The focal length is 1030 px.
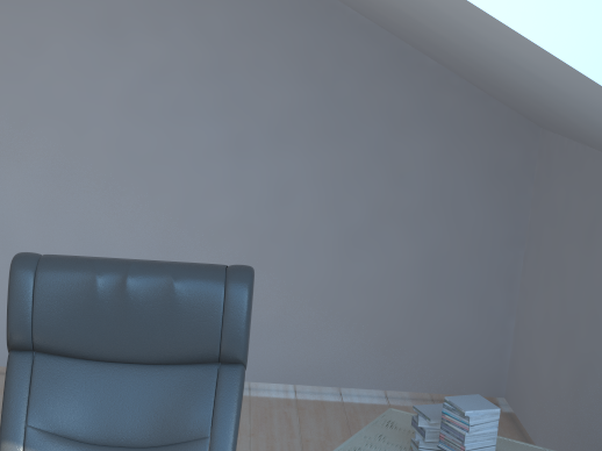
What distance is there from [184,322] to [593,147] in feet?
7.39

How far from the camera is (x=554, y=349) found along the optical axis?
4.91 meters

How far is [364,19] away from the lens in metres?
5.25

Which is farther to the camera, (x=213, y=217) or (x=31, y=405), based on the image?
(x=213, y=217)

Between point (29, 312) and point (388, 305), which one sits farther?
point (388, 305)

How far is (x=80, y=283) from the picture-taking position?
3.01 meters

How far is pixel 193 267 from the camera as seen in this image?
309 centimetres

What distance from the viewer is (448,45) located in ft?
12.9

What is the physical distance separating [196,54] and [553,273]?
2.05m

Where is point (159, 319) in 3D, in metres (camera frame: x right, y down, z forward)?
(-0.42, 0.28, 3.03)

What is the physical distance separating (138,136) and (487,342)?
2.16 meters

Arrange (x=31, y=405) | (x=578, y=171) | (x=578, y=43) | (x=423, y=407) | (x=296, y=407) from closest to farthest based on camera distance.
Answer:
(x=578, y=43)
(x=31, y=405)
(x=423, y=407)
(x=578, y=171)
(x=296, y=407)

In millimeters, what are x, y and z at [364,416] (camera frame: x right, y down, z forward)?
(327, 993, 5356)

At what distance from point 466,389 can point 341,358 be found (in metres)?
0.71

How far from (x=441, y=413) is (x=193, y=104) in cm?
234

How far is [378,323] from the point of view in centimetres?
557

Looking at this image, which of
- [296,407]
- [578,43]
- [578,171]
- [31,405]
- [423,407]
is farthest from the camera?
[296,407]

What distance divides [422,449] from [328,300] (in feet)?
6.54

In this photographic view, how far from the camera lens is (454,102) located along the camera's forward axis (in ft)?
17.6

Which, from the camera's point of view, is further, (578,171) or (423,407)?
(578,171)

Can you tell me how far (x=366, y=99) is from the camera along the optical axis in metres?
5.33

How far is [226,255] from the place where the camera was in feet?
17.9

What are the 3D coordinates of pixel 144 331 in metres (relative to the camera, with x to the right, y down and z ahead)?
(-0.46, 0.32, 3.03)
